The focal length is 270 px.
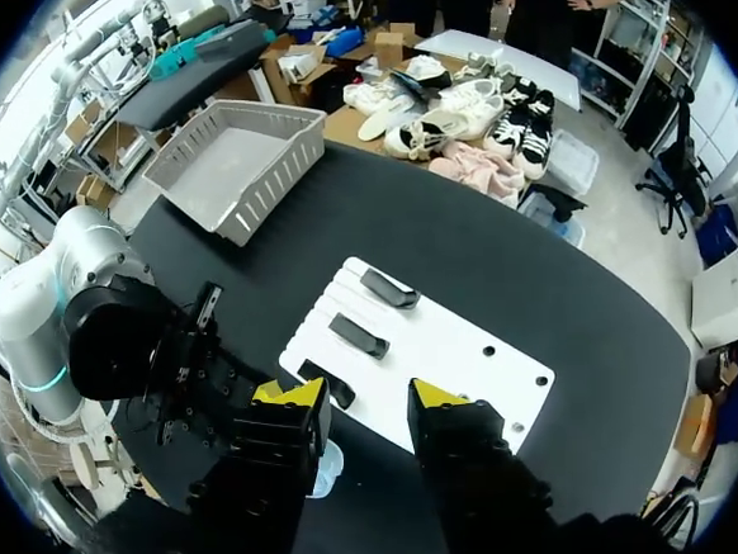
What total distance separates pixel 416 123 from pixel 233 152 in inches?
18.31

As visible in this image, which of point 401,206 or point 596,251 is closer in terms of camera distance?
point 401,206

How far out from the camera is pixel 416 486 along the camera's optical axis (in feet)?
0.76

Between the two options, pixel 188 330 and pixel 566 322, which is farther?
pixel 566 322

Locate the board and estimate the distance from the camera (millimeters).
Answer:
(440, 361), 275 millimeters

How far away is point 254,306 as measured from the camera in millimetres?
330

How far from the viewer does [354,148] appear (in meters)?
0.42

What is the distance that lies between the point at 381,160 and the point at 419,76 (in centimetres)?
60.5

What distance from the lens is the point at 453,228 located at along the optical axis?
1.123 ft

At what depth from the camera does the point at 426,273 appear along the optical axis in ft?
1.06

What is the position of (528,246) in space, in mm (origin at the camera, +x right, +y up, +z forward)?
(220, 43, 322)

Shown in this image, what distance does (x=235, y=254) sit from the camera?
365 mm

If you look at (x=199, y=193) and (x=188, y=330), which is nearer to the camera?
(x=188, y=330)

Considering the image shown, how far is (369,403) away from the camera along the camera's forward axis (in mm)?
267

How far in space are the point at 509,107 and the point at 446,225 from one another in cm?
77.7

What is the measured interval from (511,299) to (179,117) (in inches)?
50.83

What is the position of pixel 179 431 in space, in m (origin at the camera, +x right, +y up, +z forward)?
(-0.279, -0.227, 0.270)

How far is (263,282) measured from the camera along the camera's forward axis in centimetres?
34.2
